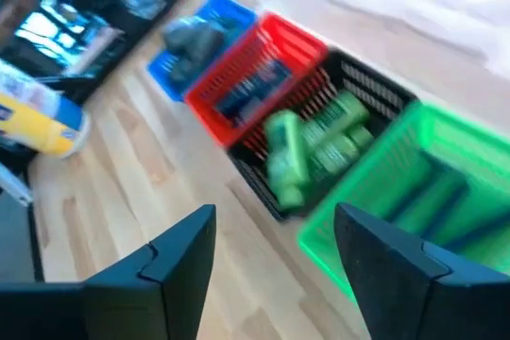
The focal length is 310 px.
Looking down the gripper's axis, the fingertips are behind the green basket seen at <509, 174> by 0.109 meters.
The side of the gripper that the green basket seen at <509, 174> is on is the right.
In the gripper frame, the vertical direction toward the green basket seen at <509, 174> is down.
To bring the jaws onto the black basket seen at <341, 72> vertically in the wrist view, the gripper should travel 0.038 meters up.
